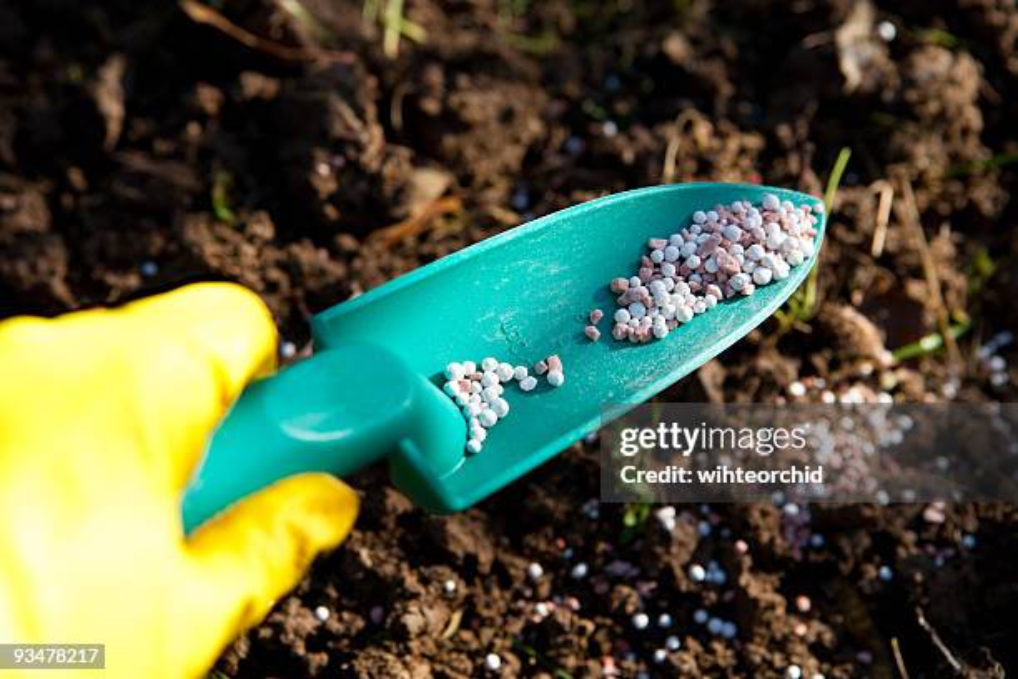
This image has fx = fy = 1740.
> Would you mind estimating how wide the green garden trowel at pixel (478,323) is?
68 millimeters
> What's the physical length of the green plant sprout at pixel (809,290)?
67 millimeters
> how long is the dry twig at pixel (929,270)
75 millimeters
